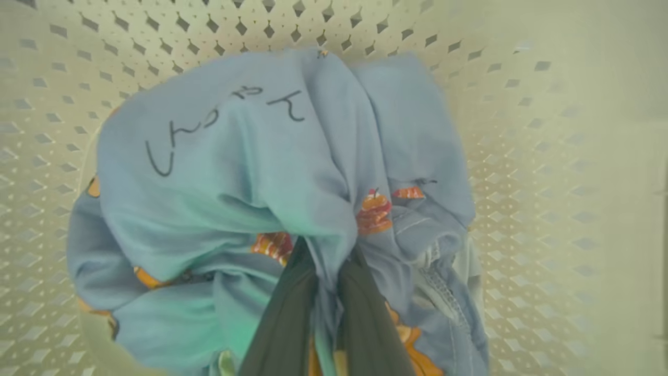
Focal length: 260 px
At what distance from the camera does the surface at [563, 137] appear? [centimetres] 10 centimetres.
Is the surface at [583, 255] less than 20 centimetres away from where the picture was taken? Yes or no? Yes.
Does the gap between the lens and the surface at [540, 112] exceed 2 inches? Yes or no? Yes.
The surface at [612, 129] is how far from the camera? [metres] 0.09 metres.
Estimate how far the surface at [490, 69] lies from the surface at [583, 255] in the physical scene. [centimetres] 8 centimetres.
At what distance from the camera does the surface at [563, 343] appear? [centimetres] 11 centimetres.
